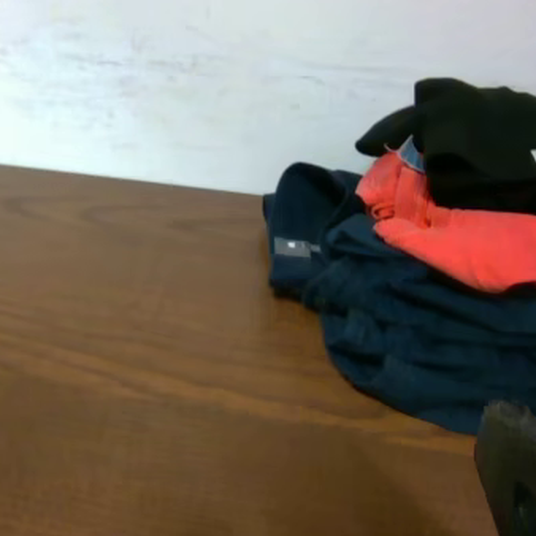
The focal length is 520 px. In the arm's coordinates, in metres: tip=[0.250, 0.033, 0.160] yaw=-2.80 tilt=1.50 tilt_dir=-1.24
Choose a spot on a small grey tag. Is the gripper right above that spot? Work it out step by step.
Small grey tag: at (295, 249)
Going straight down, the gripper lands: below the image
Error right in the image ≈ 0.066 m
Error up in the image ≈ 0.310 m
Image right, in the arm's axes = (cos(yaw), sin(yaw)) = (cos(-2.80), sin(-2.80)) = (-0.942, -0.335)
Image up, in the arm's axes = (-sin(yaw), cos(yaw)) = (0.335, -0.942)
Move = error right × image right + error up × image up = 0.066 × (-0.942, -0.335) + 0.310 × (0.335, -0.942) = (0.042, -0.314) m
Goal = tip + move = (0.250, 0.033) + (0.042, -0.314) = (0.292, -0.281) m
Length of the move = √(0.042² + (-0.314)²) = 0.317 m
Lined up (within 0.02 m)? 0.317 ≥ 0.02, so no
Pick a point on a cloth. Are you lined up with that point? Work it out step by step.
Cloth: at (497, 249)
Going straight down, the gripper lands: below the image
Error right in the image ≈ 0.178 m
Error up in the image ≈ 0.224 m
Image right, in the arm's axes = (cos(yaw), sin(yaw)) = (cos(-2.80), sin(-2.80)) = (-0.942, -0.335)
Image up, in the arm's axes = (-sin(yaw), cos(yaw)) = (0.335, -0.942)
Move = error right × image right + error up × image up = 0.178 × (-0.942, -0.335) + 0.224 × (0.335, -0.942) = (-0.093, -0.271) m
Goal = tip + move = (0.250, 0.033) + (-0.093, -0.271) = (0.157, -0.238) m
Length of the move = √((-0.093)² + (-0.271)²) = 0.287 m
Lined up (within 0.02 m)? 0.287 ≥ 0.02, so no
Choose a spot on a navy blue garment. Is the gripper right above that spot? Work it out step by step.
Navy blue garment: at (440, 346)
Going straight down, the gripper lands: below the image
Error right in the image ≈ 0.151 m
Error up in the image ≈ 0.207 m
Image right, in the arm's axes = (cos(yaw), sin(yaw)) = (cos(-2.80), sin(-2.80)) = (-0.942, -0.335)
Image up, in the arm's axes = (-sin(yaw), cos(yaw)) = (0.335, -0.942)
Move = error right × image right + error up × image up = 0.151 × (-0.942, -0.335) + 0.207 × (0.335, -0.942) = (-0.073, -0.246) m
Goal = tip + move = (0.250, 0.033) + (-0.073, -0.246) = (0.177, -0.213) m
Length of the move = √((-0.073)² + (-0.246)²) = 0.257 m
Lined up (within 0.02 m)? 0.257 ≥ 0.02, so no
